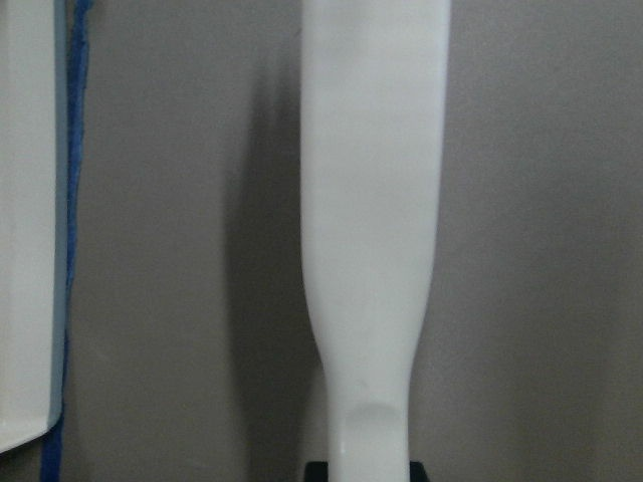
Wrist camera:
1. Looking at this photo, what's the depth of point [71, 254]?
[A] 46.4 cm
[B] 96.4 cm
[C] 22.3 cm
C
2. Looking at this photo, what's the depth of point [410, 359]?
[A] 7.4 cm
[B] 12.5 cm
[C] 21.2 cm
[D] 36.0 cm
B
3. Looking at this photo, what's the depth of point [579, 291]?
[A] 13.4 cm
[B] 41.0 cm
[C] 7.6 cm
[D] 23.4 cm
D
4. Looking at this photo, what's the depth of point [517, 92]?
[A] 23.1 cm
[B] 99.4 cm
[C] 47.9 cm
A
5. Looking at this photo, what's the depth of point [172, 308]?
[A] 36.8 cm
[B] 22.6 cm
B
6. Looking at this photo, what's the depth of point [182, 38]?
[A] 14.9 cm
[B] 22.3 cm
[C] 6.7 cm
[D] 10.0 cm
B
